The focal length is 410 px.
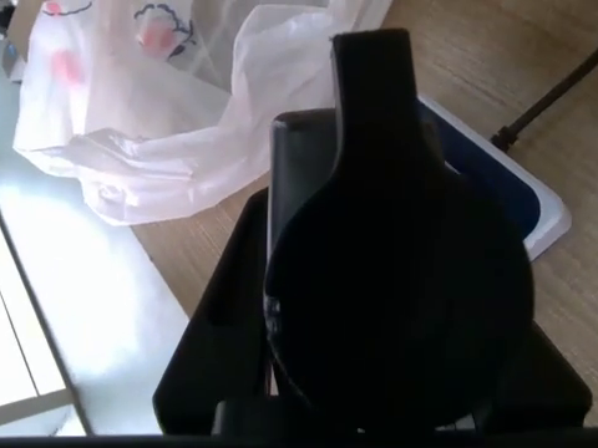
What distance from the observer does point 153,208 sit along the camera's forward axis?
266mm

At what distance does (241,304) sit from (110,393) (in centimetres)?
171.4

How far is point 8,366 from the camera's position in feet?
5.550

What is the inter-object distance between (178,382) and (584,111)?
0.660 ft

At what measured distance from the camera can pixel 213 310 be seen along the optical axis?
84 millimetres

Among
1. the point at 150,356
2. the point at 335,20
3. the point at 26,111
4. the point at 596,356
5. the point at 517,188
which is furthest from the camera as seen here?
the point at 150,356

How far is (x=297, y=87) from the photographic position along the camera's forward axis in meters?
0.221

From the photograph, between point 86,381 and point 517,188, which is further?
point 86,381

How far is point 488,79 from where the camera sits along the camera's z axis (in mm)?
203

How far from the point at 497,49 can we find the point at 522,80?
0.021 m

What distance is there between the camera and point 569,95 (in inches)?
7.24

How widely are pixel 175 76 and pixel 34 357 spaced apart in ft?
6.137

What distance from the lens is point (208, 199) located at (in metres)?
0.274

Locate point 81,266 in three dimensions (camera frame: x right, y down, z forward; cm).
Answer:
(-90.6, 17.9, 171.2)

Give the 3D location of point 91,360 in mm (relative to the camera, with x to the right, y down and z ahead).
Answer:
(-812, 535, 1607)

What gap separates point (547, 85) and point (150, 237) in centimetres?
29.8

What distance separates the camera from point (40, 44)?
0.302 meters

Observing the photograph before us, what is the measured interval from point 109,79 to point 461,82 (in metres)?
0.256

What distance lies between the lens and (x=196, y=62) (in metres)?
0.322

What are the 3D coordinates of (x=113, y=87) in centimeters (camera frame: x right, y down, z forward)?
(-14.2, -10.5, 31.4)

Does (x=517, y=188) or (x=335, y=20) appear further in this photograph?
(x=335, y=20)

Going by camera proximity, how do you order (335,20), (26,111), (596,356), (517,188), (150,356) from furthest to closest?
(150,356)
(26,111)
(335,20)
(596,356)
(517,188)

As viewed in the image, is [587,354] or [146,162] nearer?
[587,354]
